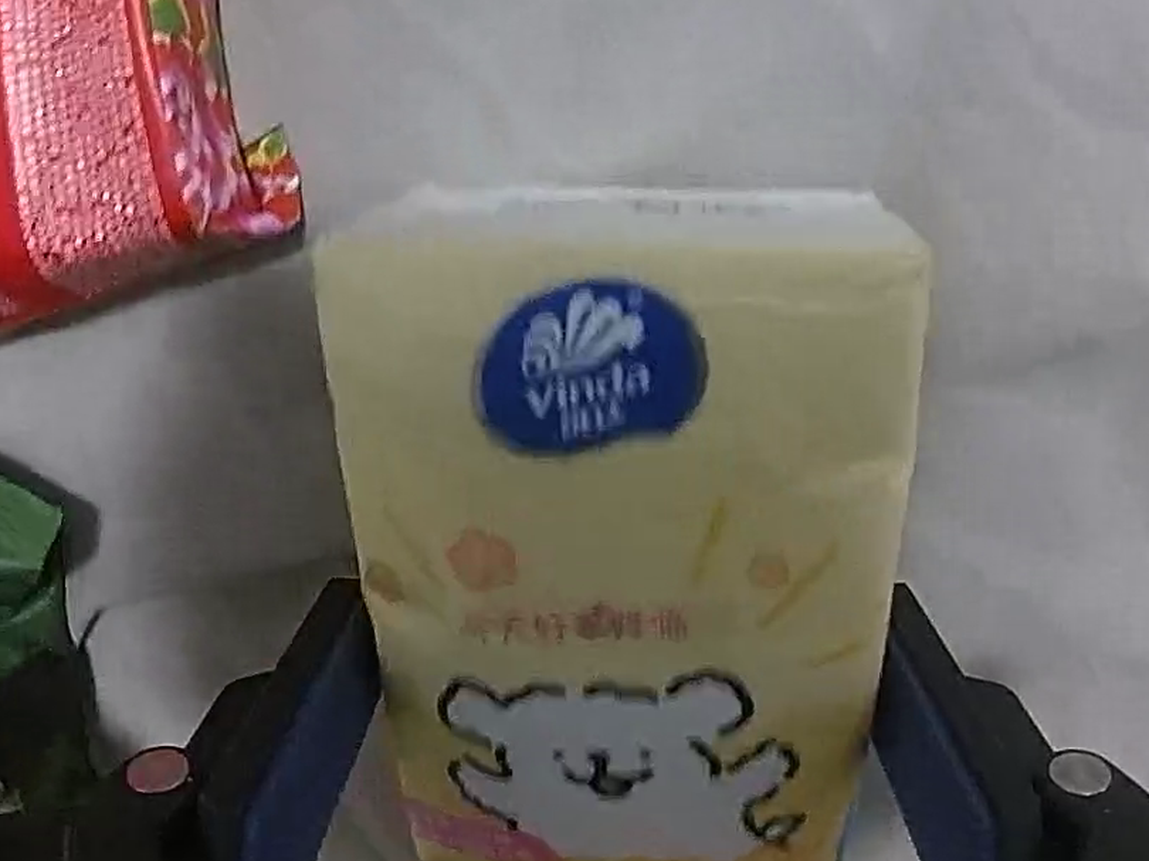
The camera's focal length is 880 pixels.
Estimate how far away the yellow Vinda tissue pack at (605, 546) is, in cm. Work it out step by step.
Real size ≈ 5.7 cm
Edge pixels: (355, 543), (898, 551)
Size in pixels = sqrt((898 - 355)^2 + (551 - 543)^2) = 543 px
Distance from the camera = focal length * real size / size in pixels = 880 * 5.7 / 543 = 9.2 cm
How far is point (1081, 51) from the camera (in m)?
0.099
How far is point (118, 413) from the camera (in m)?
0.126
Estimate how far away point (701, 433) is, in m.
0.082
